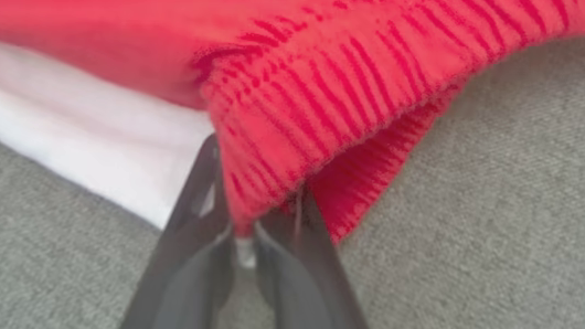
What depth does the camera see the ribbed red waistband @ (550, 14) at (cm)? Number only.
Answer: 10.7
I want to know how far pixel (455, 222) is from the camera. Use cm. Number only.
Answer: 11.3
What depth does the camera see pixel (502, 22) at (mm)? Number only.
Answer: 106
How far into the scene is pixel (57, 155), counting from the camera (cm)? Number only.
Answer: 11.4
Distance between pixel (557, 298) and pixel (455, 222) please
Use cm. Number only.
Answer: 2.3
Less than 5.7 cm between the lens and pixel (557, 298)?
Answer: nope
